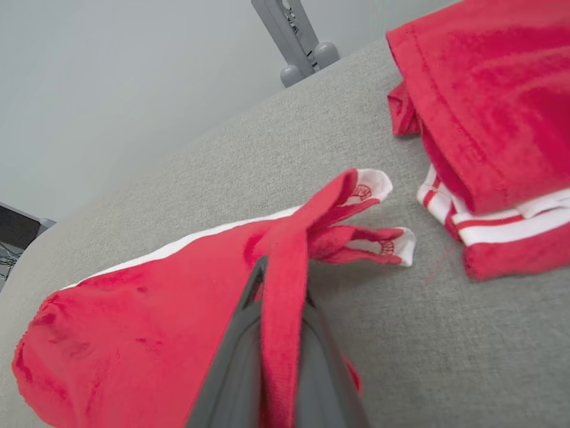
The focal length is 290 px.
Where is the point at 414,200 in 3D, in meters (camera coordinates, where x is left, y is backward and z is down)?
(-0.074, -0.168, -0.008)

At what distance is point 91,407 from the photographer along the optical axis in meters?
0.158

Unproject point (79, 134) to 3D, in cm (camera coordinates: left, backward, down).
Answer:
(49.0, -66.9, -18.9)

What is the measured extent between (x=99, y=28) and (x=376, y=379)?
0.644 metres

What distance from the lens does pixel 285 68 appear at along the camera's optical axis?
1.830 ft

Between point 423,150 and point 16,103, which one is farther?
point 16,103

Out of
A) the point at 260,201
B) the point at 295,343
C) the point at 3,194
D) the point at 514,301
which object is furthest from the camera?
the point at 3,194

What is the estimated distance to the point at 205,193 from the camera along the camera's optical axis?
0.935ft

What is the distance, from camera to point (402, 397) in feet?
0.409

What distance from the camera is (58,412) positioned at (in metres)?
0.173

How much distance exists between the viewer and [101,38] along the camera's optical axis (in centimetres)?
49.7

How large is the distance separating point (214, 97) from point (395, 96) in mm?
492

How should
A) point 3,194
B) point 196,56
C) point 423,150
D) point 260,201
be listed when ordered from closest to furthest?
point 423,150 → point 260,201 → point 196,56 → point 3,194

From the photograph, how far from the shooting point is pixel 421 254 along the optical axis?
0.495 ft

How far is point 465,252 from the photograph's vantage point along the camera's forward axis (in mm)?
131

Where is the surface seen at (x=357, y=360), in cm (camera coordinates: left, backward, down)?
(-3.5, -14.0, 7.0)

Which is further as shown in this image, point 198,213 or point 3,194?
point 3,194

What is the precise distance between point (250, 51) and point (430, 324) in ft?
1.781

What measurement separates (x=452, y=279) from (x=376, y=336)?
0.147 ft

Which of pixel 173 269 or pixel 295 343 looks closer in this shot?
pixel 295 343

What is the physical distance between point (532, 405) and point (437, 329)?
1.54 inches

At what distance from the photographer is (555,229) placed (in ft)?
0.385

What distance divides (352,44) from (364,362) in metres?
0.553
